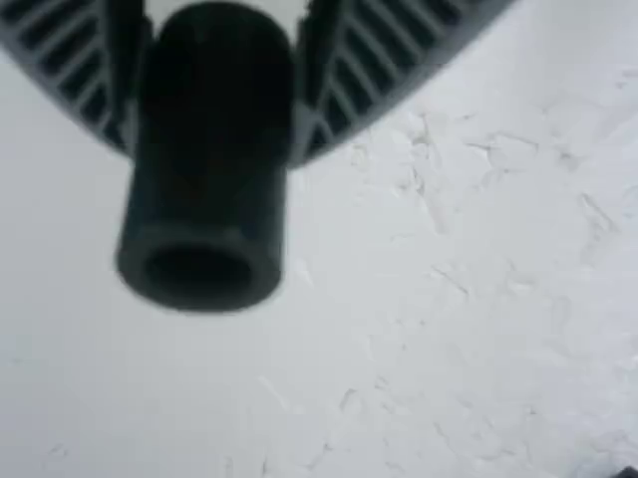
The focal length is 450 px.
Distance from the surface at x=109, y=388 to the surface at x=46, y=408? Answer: Roughly 3.7 cm in a straight line.
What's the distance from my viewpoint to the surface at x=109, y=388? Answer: I'd say 24.7 cm.
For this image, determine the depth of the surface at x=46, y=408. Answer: 24.7 cm from the camera.
